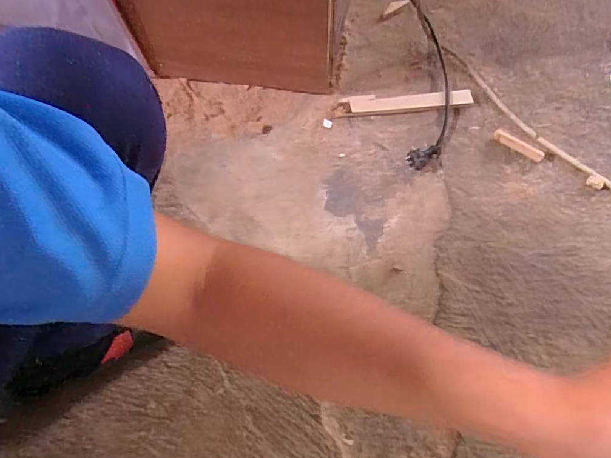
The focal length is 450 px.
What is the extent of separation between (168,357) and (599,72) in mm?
885

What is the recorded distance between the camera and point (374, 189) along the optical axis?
0.729 m

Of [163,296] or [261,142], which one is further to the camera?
[261,142]

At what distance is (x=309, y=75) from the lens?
78.7 cm

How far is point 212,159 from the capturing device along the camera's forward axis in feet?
2.495

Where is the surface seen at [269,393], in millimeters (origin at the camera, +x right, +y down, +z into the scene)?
(-47, 219, 608)

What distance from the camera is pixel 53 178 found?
24.5 centimetres

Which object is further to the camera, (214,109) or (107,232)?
(214,109)

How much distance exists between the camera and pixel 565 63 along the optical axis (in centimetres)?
83.3

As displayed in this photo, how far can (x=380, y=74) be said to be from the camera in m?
0.831

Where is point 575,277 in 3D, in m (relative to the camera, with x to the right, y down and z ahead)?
(0.394, 0.071, 0.646)

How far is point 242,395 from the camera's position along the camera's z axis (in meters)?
0.607

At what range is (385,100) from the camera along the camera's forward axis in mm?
800

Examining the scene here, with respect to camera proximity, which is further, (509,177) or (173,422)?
(509,177)

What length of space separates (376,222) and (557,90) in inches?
17.28

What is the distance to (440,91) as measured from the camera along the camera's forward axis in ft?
2.619

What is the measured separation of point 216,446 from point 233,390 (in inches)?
2.69

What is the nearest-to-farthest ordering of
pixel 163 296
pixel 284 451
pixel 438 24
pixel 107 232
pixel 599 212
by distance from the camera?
1. pixel 107 232
2. pixel 163 296
3. pixel 284 451
4. pixel 599 212
5. pixel 438 24

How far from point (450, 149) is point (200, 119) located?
1.447 ft

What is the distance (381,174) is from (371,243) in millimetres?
125

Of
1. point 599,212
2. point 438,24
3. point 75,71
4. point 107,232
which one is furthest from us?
point 438,24

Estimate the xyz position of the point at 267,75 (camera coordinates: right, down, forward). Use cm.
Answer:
(-6.8, -27.7, 79.5)

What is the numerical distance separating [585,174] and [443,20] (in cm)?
42.8
